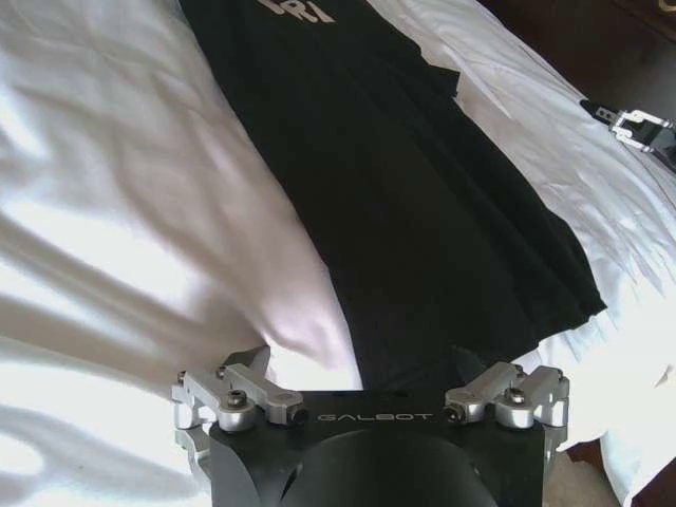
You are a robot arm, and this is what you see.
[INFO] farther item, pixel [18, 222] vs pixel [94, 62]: Pixel [94, 62].
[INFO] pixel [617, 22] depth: 1.602 m.
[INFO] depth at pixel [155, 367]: 0.160 m.
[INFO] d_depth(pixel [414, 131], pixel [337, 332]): 0.219 m.
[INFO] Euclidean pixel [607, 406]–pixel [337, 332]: 0.506 m.
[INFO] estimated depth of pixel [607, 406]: 0.546 m.
